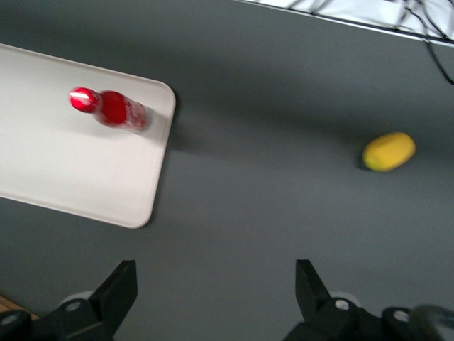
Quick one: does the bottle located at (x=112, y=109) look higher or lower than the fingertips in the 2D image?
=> Higher
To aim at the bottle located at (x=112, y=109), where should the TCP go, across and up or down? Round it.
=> Left: 6 in; up: 4 in
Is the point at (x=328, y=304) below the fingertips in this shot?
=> Yes
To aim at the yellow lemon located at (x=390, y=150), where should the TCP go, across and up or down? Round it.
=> Right: 11 in; up: 2 in
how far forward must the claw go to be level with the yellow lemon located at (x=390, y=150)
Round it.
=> 12 in
